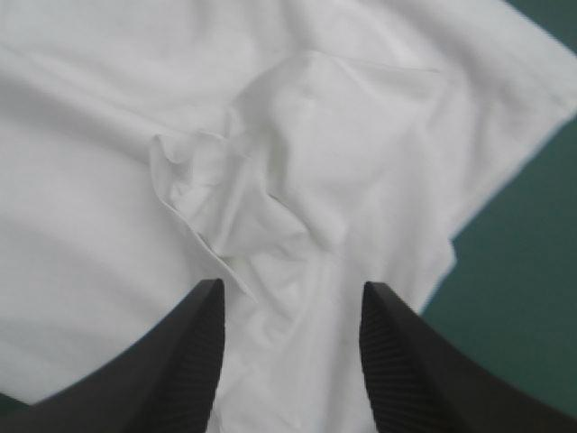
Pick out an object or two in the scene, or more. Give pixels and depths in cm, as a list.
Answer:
- T-shirt [253,199]: 25.0 cm

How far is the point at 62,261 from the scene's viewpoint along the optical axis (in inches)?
10.51

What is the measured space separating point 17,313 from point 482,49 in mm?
304

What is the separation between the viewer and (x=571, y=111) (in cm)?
23.7

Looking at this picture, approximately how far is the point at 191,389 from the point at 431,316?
196mm

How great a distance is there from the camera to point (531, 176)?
0.244 m

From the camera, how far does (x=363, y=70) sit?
245 millimetres

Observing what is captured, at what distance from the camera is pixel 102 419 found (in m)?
0.061

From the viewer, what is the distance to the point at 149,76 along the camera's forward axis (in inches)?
10.41

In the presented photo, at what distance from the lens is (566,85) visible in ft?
0.770

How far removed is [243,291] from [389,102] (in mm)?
133

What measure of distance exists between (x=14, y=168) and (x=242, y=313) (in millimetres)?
161

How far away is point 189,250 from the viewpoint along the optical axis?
262 millimetres

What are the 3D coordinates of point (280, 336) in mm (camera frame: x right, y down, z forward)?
(-4, 81, 257)

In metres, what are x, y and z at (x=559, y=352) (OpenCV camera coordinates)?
(0.151, 0.087, 0.250)
